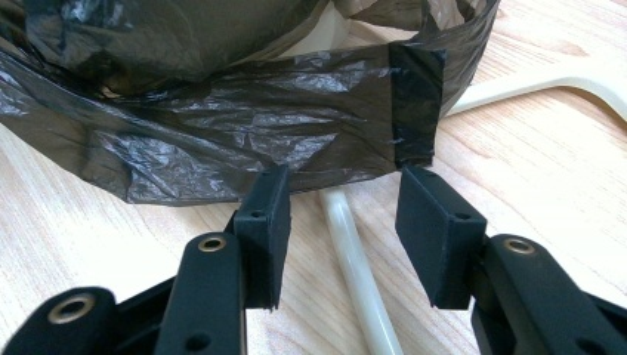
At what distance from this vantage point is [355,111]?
0.363ft

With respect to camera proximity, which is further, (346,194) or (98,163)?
(346,194)

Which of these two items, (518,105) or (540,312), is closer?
(540,312)

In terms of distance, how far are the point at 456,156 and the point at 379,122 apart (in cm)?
6.7

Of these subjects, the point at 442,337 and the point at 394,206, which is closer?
the point at 442,337

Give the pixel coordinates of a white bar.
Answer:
(355, 259)

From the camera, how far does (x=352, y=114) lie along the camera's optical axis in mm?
112

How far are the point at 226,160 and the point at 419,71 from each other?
0.227 ft

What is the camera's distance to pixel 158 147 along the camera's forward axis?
0.11m

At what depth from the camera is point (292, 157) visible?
109 millimetres

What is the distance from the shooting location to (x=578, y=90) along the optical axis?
0.563 ft

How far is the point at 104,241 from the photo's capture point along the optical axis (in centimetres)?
15.1

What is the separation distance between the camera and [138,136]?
0.11m

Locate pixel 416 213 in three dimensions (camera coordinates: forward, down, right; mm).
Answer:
(89, 10, 29)

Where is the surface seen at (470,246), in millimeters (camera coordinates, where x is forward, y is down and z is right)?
(72, 16, 36)

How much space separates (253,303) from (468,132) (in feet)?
0.46

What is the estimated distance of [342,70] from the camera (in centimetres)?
10.3

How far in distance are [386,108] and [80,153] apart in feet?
0.35
